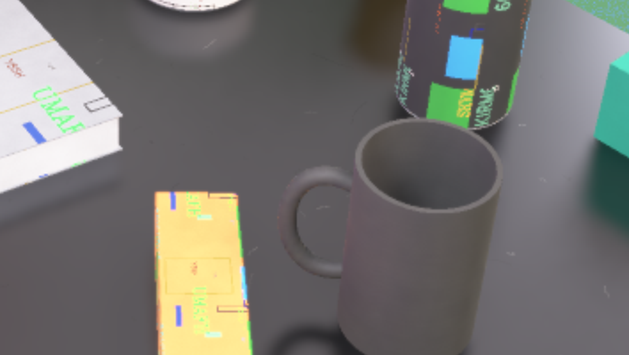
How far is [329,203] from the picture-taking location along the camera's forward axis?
0.964m

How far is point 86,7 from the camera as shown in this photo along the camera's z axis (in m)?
1.096

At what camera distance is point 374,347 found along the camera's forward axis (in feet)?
2.847

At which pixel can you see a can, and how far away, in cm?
(464, 23), 96.9 cm

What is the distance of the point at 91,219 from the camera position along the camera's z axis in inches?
36.90

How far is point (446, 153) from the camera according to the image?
2.837ft

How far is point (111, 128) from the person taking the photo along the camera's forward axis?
3.190ft
